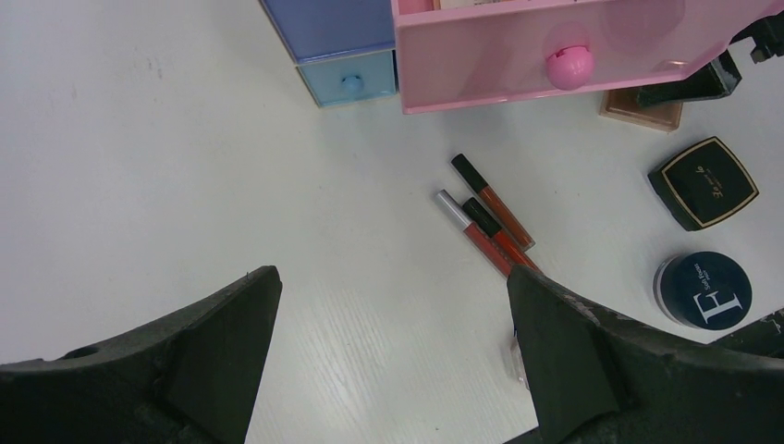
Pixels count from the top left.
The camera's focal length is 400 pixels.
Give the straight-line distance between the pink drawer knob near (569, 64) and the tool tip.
11.3 cm
